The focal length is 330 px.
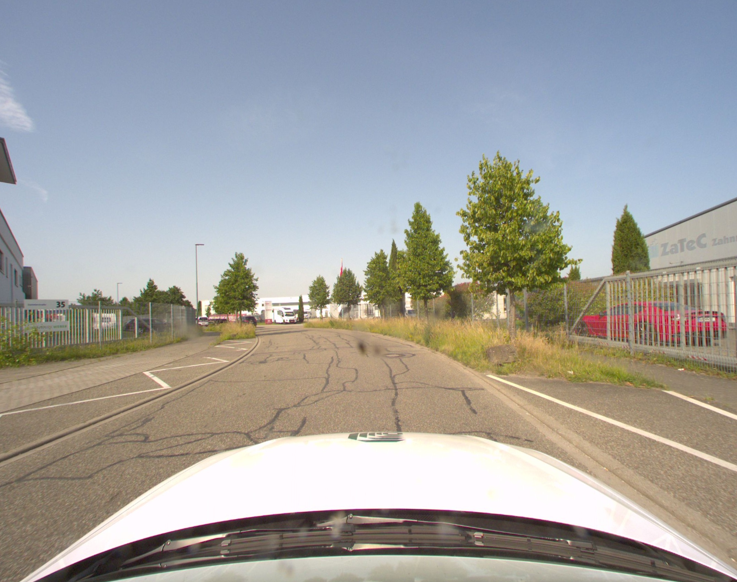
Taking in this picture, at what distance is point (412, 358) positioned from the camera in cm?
1003

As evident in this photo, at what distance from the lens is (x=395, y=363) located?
30.2 feet

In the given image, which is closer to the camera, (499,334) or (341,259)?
(499,334)

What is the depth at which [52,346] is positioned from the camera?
44.2 feet

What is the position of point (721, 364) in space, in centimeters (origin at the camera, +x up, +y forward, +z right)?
(-134, 605, 652)

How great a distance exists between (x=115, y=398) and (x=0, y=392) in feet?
9.95

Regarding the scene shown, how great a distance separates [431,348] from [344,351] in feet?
10.4

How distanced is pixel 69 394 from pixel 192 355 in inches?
232

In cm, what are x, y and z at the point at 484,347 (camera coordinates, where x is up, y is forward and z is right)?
(-151, 894, 315)

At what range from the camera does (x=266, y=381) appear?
7.40 metres

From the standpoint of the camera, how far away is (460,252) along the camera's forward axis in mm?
9062

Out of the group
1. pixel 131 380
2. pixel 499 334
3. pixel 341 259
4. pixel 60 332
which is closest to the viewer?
pixel 131 380

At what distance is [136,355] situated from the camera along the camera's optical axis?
12618 mm

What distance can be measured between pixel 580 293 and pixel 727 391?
37.4 feet

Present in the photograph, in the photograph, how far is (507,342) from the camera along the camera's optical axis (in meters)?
8.75

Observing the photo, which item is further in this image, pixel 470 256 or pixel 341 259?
pixel 341 259

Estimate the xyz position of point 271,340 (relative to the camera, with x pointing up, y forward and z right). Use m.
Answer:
(-2.89, 19.63, -5.76)

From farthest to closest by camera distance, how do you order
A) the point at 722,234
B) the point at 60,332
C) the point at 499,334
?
the point at 722,234 → the point at 60,332 → the point at 499,334

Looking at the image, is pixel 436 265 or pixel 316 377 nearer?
pixel 316 377

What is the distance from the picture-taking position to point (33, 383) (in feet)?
25.5

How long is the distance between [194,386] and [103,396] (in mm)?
1589

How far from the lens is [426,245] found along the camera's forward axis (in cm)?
1587

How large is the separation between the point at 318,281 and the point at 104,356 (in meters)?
26.0
